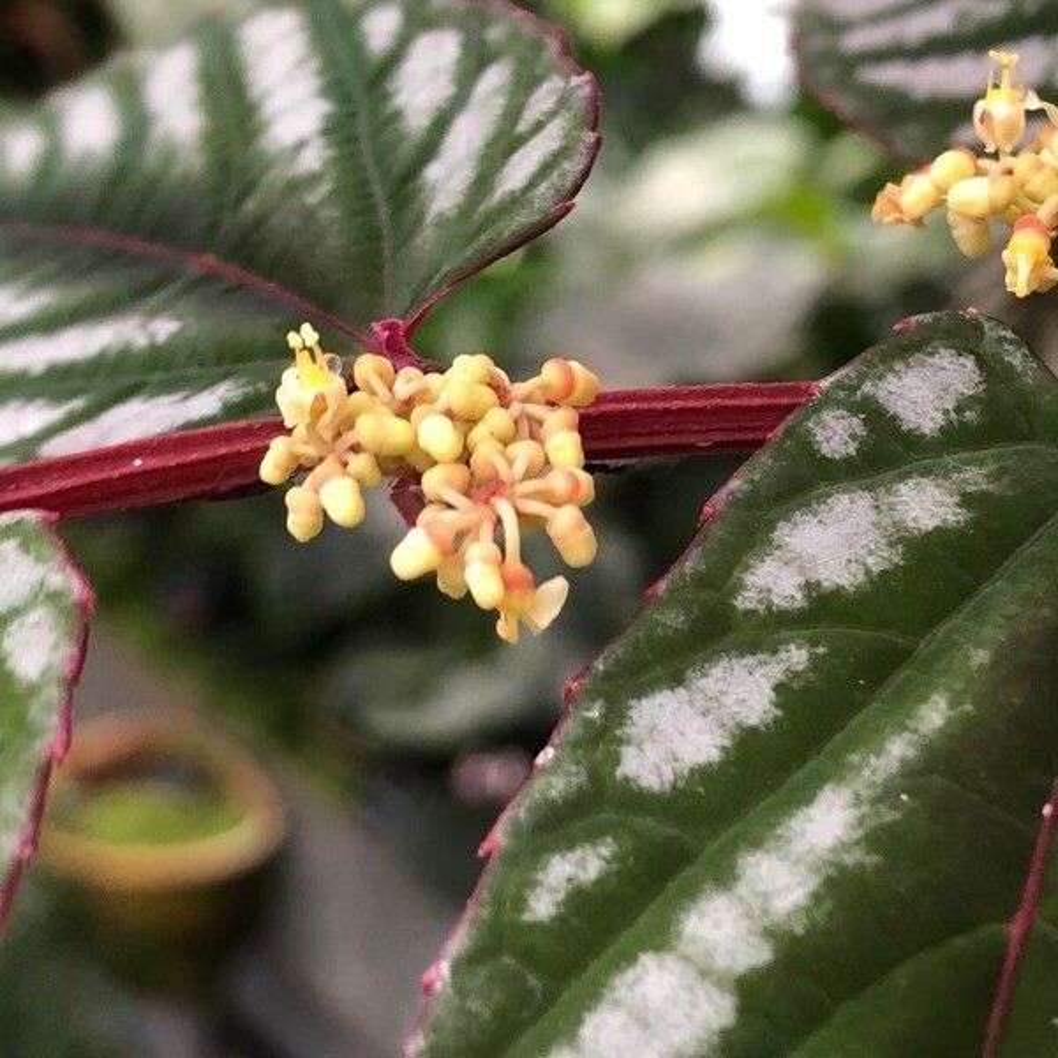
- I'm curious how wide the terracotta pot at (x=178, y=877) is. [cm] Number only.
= 12.6
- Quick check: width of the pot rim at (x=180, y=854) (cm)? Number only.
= 12.2
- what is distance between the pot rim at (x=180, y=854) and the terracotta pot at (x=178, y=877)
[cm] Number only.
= 2.1
